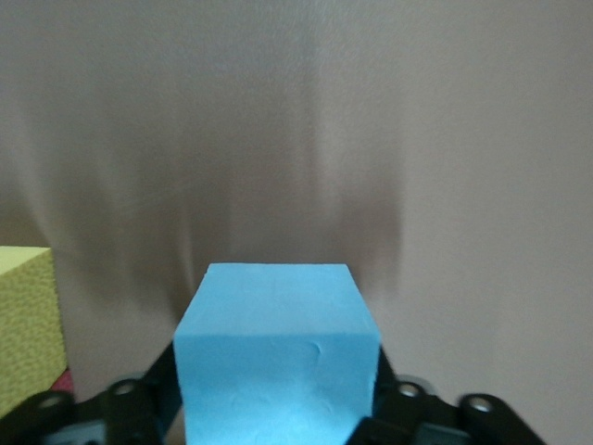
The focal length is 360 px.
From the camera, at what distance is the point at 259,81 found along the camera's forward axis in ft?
0.461

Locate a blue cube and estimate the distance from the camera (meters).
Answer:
(278, 315), 0.114 meters

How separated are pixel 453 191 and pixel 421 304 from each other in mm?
55

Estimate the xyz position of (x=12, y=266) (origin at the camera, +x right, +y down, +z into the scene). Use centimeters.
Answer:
(-10.5, 1.5, 13.1)

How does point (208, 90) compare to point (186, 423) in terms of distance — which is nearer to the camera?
point (186, 423)

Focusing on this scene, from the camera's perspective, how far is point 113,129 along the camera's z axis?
0.463 ft

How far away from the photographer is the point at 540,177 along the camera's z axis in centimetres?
15.8

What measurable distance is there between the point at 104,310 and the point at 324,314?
10.5 centimetres

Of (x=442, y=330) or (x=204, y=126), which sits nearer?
(x=204, y=126)

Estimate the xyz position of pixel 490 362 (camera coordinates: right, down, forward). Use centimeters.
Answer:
(9.7, 6.9, 18.0)

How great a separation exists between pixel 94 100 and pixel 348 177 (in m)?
0.105

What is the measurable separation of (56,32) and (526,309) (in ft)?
0.767

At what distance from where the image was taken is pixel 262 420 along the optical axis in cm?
10.8

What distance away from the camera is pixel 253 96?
14.2 cm

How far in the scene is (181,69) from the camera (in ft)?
0.451

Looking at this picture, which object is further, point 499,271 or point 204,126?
point 499,271

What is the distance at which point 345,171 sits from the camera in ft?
0.497

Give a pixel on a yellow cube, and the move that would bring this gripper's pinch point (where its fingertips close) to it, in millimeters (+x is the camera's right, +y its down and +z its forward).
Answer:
[29,324], offset (-94, -24, -27)

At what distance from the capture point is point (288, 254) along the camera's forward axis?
0.521 ft
